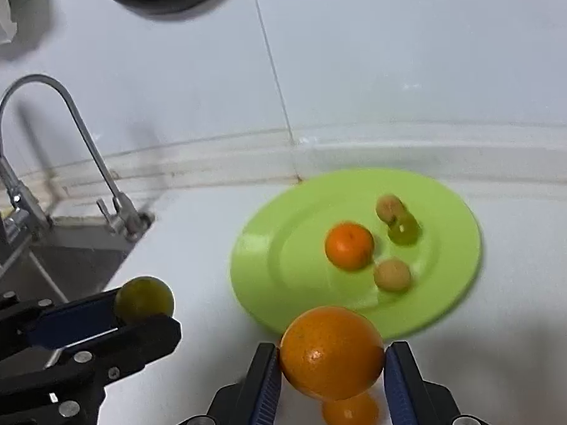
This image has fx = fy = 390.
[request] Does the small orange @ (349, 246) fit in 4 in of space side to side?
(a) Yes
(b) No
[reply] a
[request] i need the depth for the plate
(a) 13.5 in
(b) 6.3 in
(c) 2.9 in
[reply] a
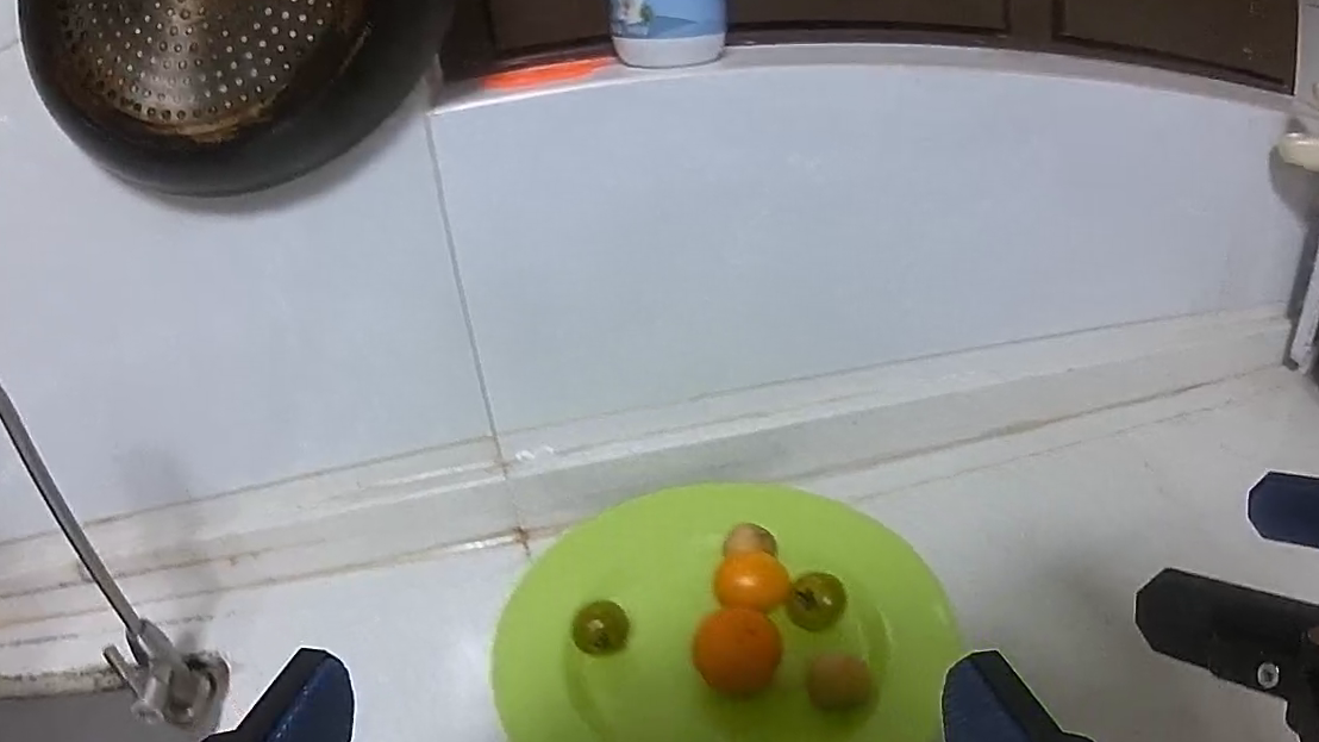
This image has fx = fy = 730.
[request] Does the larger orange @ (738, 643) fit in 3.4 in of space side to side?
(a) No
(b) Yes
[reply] b
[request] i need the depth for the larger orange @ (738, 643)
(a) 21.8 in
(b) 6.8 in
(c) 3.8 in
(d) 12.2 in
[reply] d
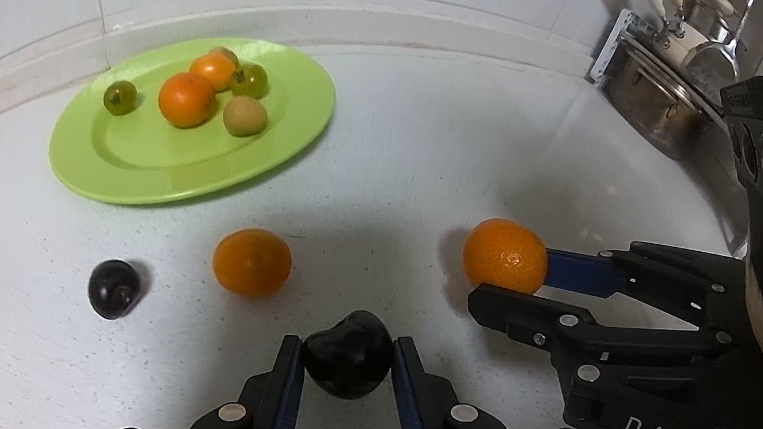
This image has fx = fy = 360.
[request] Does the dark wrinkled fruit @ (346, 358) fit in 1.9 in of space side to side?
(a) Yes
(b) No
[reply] a
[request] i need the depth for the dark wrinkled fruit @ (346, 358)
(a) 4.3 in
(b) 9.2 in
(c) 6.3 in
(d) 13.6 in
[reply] a
